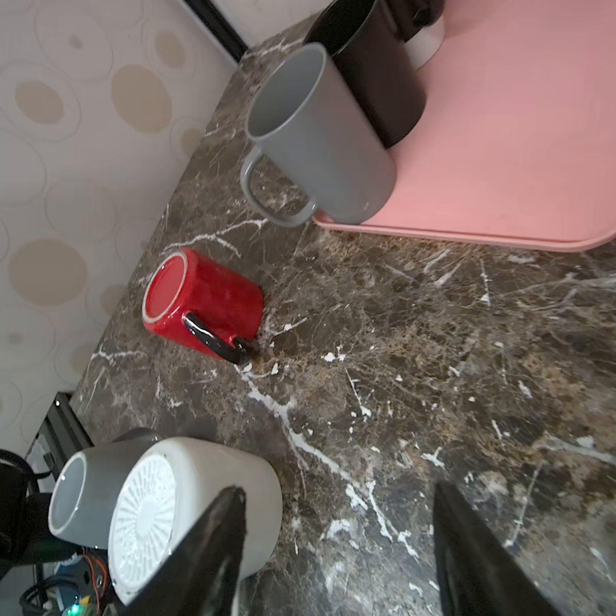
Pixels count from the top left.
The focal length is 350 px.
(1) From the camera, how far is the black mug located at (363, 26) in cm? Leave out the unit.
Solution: 25.8
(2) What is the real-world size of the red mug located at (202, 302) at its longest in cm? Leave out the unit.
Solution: 11.4
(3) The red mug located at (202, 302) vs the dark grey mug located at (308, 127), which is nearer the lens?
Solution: dark grey mug
